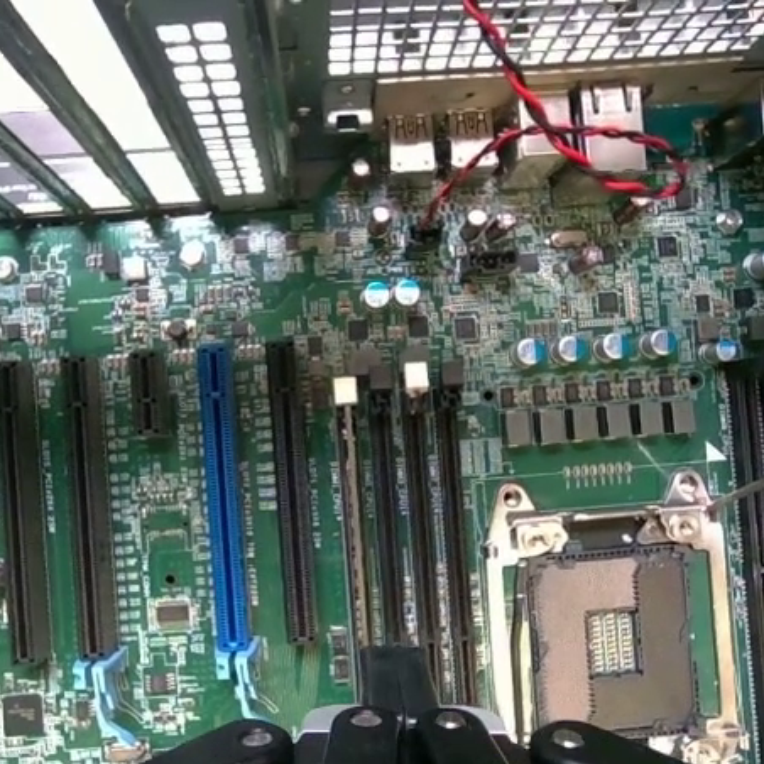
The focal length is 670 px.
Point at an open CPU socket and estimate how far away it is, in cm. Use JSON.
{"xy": [607, 626], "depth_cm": 20.7}
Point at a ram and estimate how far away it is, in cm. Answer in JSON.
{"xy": [354, 507], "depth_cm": 20.4}
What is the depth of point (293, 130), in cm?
18.3
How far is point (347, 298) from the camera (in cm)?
20.9
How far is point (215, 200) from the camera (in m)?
0.200
